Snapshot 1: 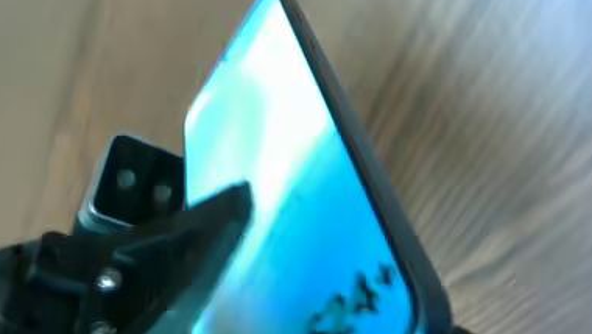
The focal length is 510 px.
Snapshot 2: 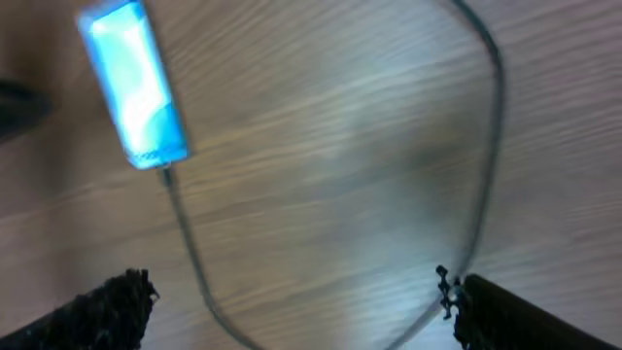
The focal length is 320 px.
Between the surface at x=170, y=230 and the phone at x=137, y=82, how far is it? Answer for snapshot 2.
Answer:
about 16.3 centimetres
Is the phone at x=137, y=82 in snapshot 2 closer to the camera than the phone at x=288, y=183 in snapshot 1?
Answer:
no
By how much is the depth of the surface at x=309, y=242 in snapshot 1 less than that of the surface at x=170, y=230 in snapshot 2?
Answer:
23.8 centimetres
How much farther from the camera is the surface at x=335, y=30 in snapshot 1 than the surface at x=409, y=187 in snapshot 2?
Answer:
6.2 centimetres
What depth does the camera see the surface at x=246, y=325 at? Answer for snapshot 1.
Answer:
about 13.1 centimetres
